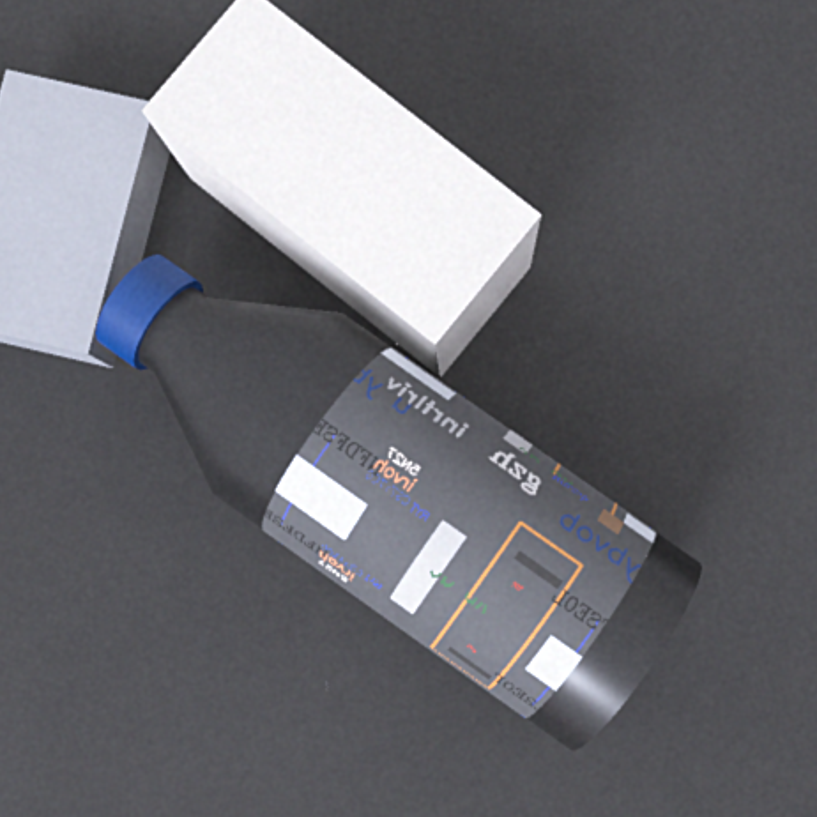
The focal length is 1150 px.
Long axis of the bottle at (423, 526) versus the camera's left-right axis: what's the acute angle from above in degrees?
Approx. 35 deg

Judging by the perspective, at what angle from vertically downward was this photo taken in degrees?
Approx. 8 deg

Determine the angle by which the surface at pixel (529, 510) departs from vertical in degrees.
Approx. 63 deg

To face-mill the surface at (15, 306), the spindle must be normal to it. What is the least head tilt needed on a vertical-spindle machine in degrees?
Approx. 0 deg

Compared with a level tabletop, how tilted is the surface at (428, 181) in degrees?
Approx. 0 deg

